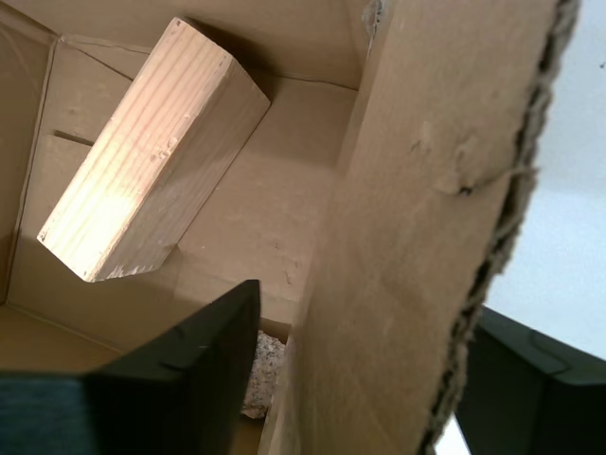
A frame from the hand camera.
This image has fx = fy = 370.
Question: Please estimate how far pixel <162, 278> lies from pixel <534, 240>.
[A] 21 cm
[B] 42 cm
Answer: A

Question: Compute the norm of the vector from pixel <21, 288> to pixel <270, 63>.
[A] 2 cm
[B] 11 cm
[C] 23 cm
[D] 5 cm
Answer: C

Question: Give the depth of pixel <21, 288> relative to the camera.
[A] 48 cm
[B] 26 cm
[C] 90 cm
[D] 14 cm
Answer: B

